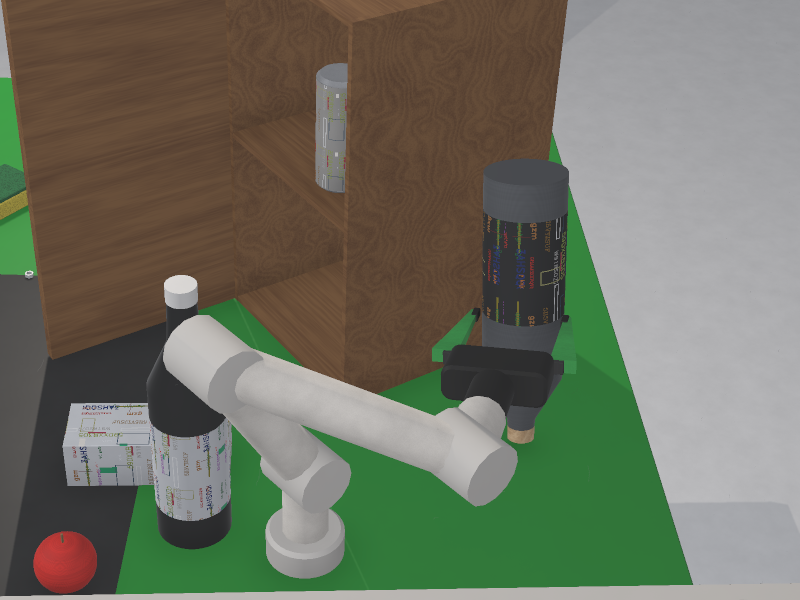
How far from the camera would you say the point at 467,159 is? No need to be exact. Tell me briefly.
Measured from the camera, the point at 467,159 is 1.5 m away.
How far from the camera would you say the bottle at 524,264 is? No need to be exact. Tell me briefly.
Measured from the camera, the bottle at 524,264 is 1.4 m away.
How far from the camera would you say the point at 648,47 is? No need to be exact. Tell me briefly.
Measured from the camera, the point at 648,47 is 4.3 m away.
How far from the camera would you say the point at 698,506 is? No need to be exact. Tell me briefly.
Measured from the camera, the point at 698,506 is 2.7 m away.
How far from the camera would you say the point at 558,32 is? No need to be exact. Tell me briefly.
Measured from the camera, the point at 558,32 is 1.5 m away.
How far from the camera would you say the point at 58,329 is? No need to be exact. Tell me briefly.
Measured from the camera, the point at 58,329 is 1.6 m away.
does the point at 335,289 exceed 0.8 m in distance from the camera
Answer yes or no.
yes
